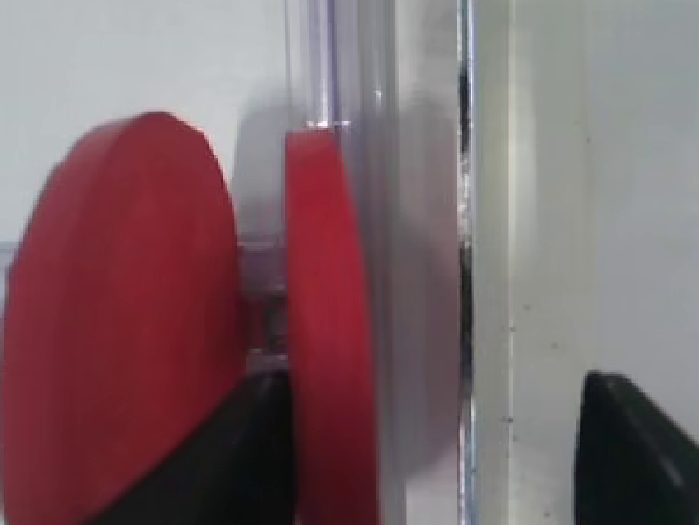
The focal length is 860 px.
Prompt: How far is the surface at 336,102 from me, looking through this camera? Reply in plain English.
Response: In camera coordinates, the surface at 336,102 has a depth of 176 millimetres.

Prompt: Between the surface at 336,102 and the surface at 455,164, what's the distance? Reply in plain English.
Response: Measured point to point, the surface at 336,102 and the surface at 455,164 are 28 millimetres apart.

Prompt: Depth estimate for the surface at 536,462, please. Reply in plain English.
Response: The range from the camera to the surface at 536,462 is 185 millimetres.

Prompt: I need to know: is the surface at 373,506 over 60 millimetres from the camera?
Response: yes

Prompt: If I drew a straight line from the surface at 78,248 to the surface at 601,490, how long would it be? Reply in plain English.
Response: The distance of the surface at 78,248 from the surface at 601,490 is about 70 millimetres.

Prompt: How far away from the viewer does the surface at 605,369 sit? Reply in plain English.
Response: Measured from the camera, the surface at 605,369 is 179 millimetres away.

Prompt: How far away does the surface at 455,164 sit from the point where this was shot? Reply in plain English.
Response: In camera coordinates, the surface at 455,164 has a depth of 174 millimetres.

